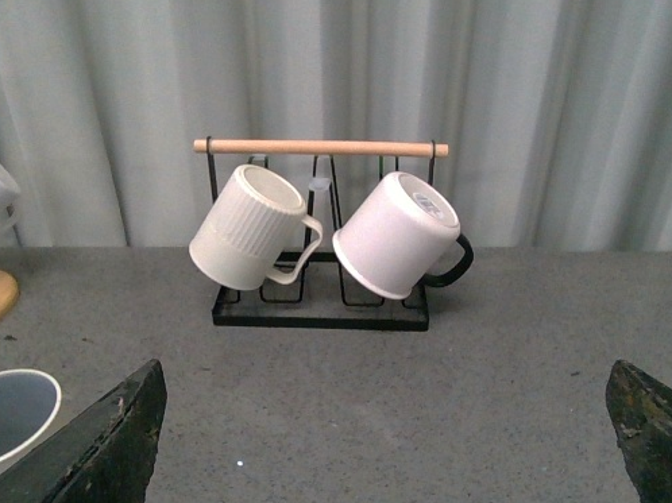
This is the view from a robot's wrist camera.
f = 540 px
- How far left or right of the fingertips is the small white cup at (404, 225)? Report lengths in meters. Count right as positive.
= +0.053
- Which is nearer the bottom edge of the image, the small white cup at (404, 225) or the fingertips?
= the fingertips
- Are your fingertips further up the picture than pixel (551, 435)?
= yes
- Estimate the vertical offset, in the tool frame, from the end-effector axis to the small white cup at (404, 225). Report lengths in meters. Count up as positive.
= -0.143
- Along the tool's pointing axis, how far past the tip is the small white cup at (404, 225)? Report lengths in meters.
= 0.339
